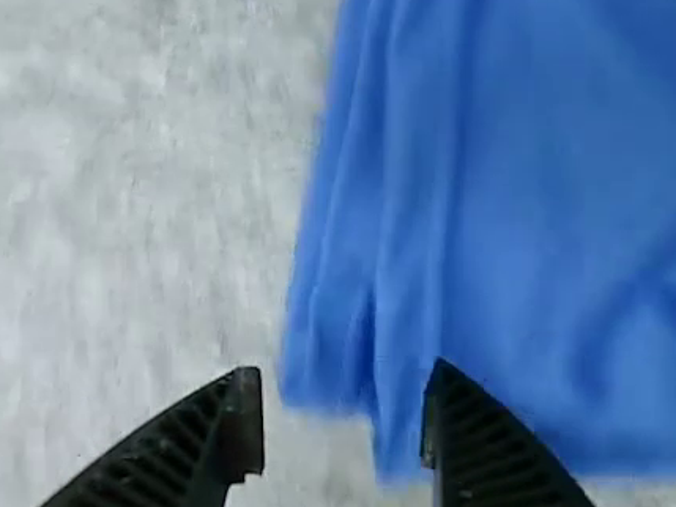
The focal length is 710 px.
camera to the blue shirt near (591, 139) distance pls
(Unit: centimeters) 16.3 centimeters.
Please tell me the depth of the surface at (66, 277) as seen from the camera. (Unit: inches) 6.7 inches.
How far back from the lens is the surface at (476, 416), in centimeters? 11.2 centimeters.
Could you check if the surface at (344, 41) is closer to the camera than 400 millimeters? Yes.
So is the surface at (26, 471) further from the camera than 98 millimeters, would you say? Yes.
